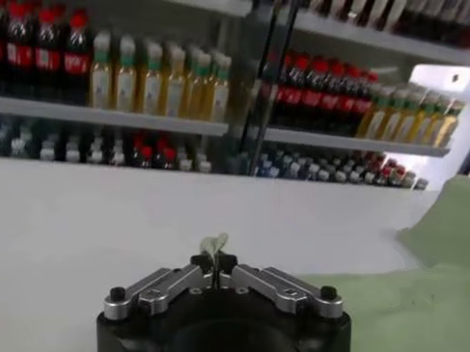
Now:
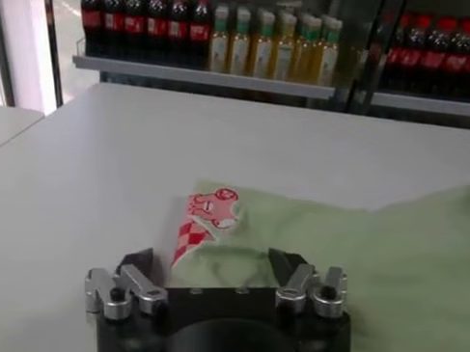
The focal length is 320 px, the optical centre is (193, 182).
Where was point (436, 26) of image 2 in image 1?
[312, 67]
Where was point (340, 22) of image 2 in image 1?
[228, 59]
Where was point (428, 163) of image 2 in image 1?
[341, 250]
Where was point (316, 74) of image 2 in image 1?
[208, 111]
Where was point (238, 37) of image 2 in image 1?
[123, 70]
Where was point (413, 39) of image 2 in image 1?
[295, 78]
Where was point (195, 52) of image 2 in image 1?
[72, 87]
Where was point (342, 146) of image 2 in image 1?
[249, 238]
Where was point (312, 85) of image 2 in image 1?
[205, 122]
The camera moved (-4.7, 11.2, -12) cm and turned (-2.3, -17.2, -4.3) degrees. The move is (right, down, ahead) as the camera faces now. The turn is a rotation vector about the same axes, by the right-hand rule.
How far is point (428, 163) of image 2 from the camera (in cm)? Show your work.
Same point in image 1: (341, 250)
Lens distortion: small
Corrected for the turn = (341, 250) rotated by (2.3, 17.2, 4.3) degrees = (472, 267)
Shift in y = 267 - 163 = 104 px
Pixels from centre = 267 - 182 = 85 px
Depth = (focal length * move down - pixels from centre * move ahead) / shift = (320 * 11.2 - 85 * (-12)) / 104 = (3584 - (-1020)) / 104 = 4604 / 104 = 44.3 cm
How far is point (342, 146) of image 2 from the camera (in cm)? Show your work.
Same point in image 1: (249, 238)
Lens distortion: small
Corrected for the turn = (249, 238) rotated by (2.3, 17.2, 4.3) degrees = (351, 238)
Shift in y = 238 - 146 = 92 px
Pixels from centre = 238 - 182 = 56 px
Depth = (focal length * move down - pixels from centre * move ahead) / shift = (320 * 11.2 - 56 * (-12)) / 92 = (3584 - (-672)) / 92 = 4256 / 92 = 46.3 cm
